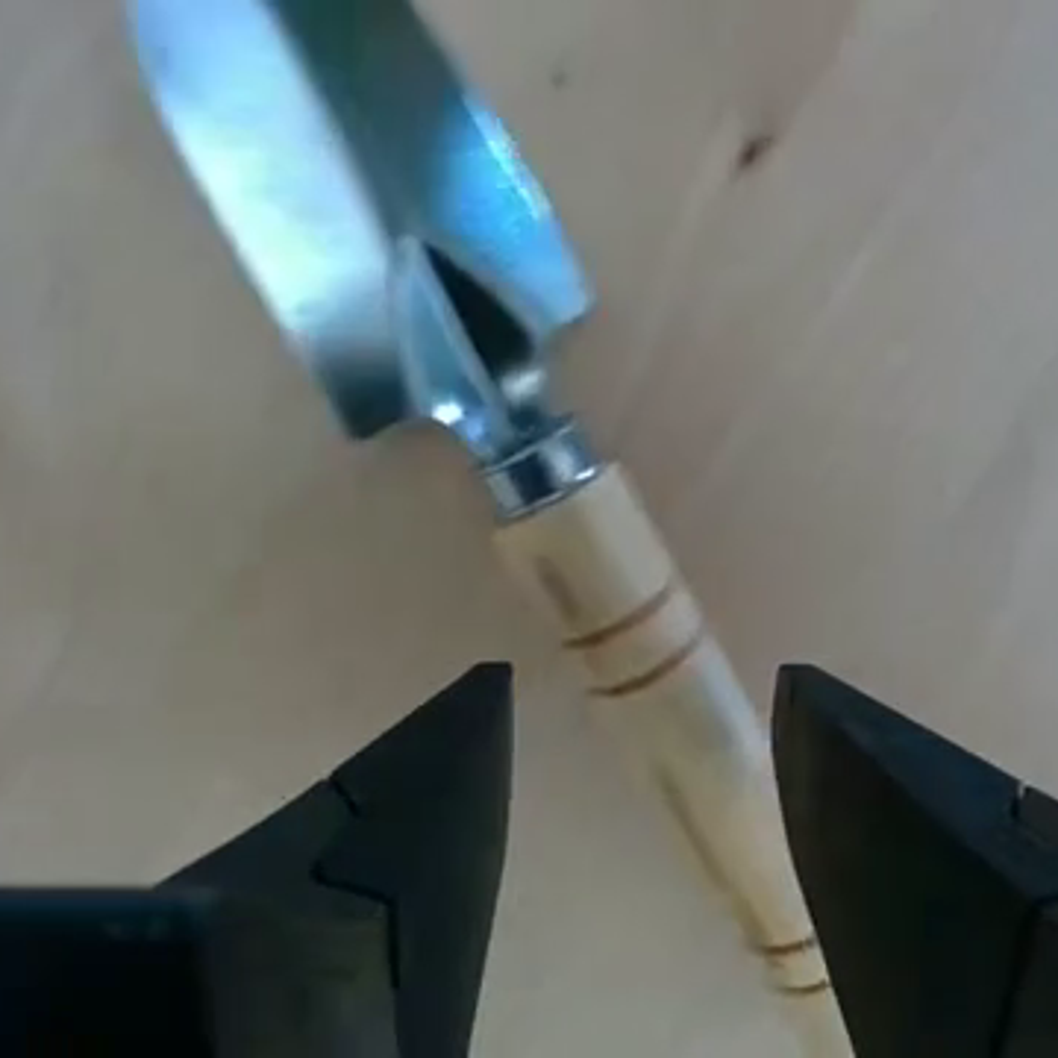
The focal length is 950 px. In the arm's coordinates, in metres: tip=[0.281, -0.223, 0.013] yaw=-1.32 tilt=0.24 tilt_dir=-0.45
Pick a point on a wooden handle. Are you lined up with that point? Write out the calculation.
Wooden handle: pixel (586, 553)
Going straight down, the gripper lands at: (633, 694)
Offset right in the image ≈ -0.006 m
Offset up in the image ≈ 0.017 m
Image right, in the arm's axes = (cos(yaw), sin(yaw)) = (cos(-1.32), sin(-1.32)) = (0.248, -0.969)
Image up, in the arm's axes = (-sin(yaw), cos(yaw)) = (0.969, 0.248)
Move = offset right × image right + offset up × image up = -0.006 × (0.248, -0.969) + 0.017 × (0.969, 0.248) = (0.015, 0.010) m
New position = tip + move = (0.281, -0.223) + (0.015, 0.010) = (0.296, -0.213) m
Length of the move = √(0.015² + 0.010²) = 0.018 m
Lined up (within 0.02 m)? 0.018 < 0.02, so yes
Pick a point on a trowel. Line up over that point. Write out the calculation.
Trowel: pixel (371, 189)
Going straight down, the gripper lands at: (633, 694)
Offset right in the image ≈ -0.029 m
Offset up in the image ≈ 0.058 m
Image right, in the arm's axes = (cos(yaw), sin(yaw)) = (cos(-1.32), sin(-1.32)) = (0.248, -0.969)
Image up, in the arm's axes = (-sin(yaw), cos(yaw)) = (0.969, 0.248)
Move = offset right × image right + offset up × image up = -0.029 × (0.248, -0.969) + 0.058 × (0.969, 0.248) = (0.049, 0.042) m
New position = tip + move = (0.281, -0.223) + (0.049, 0.042) = (0.330, -0.181) m
Length of the move = √(0.049² + 0.042²) = 0.065 m
Already lined up (within 0.02 m)? 0.065 ≥ 0.02, so no
